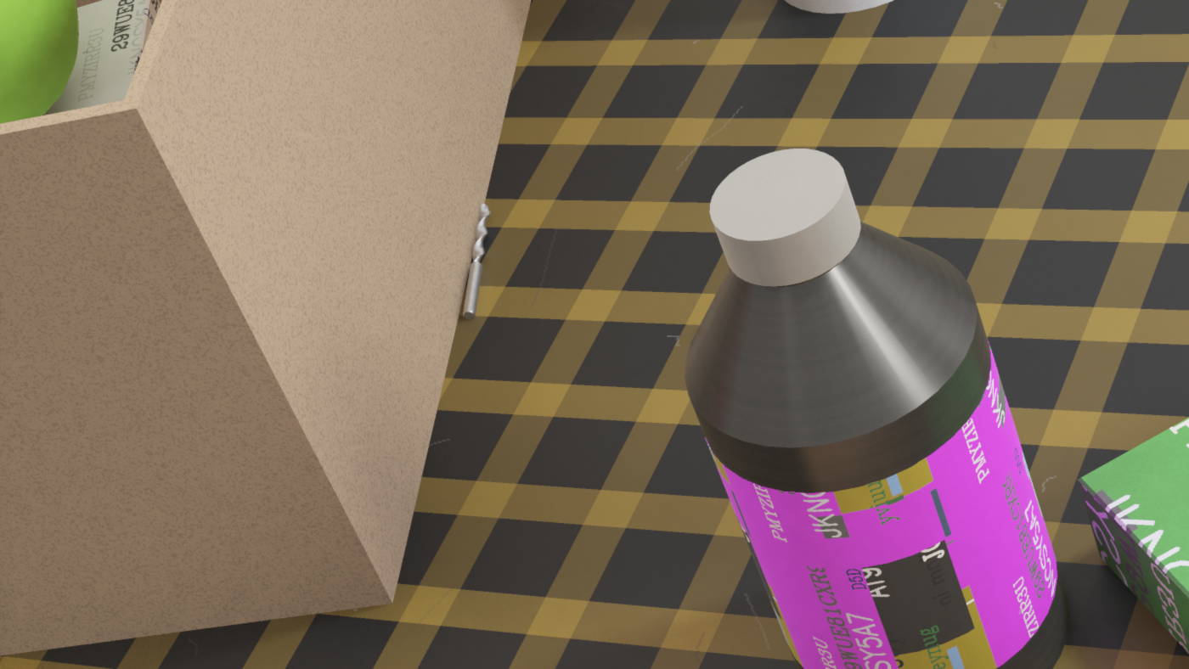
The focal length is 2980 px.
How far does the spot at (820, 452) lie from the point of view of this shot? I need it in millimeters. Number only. 640
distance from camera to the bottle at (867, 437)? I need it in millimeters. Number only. 637
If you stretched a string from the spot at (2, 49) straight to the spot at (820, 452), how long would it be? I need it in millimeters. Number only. 306
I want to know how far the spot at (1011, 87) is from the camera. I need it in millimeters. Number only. 874
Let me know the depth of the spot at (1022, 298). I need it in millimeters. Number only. 804
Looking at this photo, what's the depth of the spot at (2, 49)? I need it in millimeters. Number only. 832
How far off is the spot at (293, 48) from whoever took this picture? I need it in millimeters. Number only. 784
